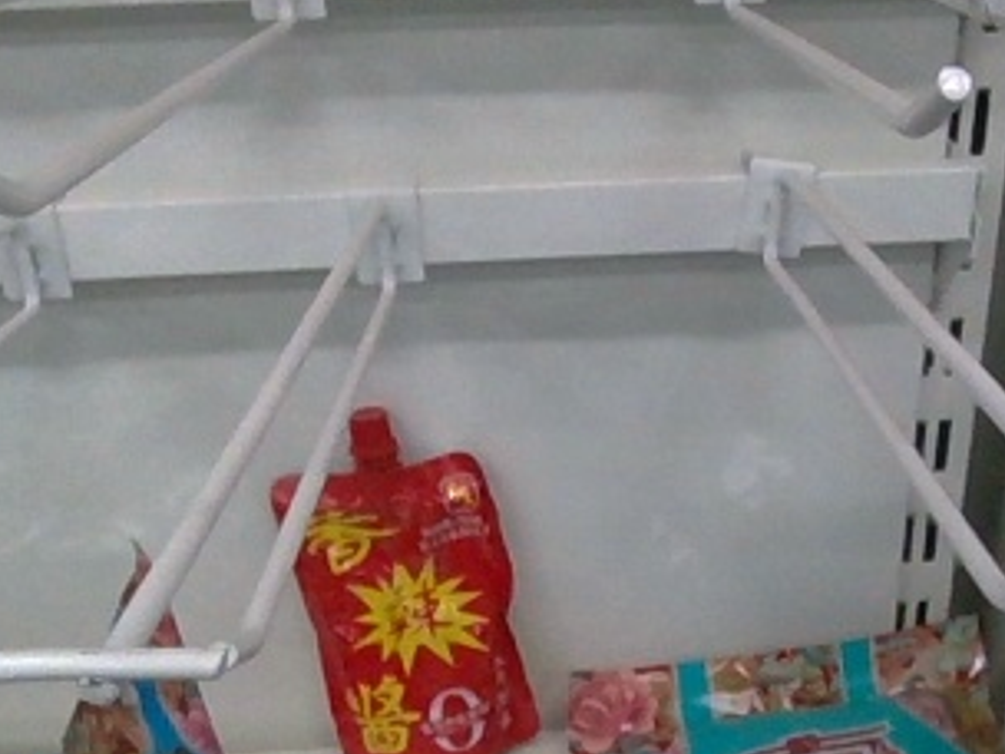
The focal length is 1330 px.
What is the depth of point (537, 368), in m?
0.554
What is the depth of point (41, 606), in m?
0.590
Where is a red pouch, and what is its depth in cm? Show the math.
Position in the image: (408, 570)
Opposite edges: (311, 617), (509, 568)
Size in pixels = sqrt((509 - 311)^2 + (617 - 568)^2) = 204 px
Actual size: about 9.1 cm
Distance from the camera = focal length * actual size / size in pixels = 1330 * 9.1 / 204 = 59.3 cm
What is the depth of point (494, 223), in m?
0.490
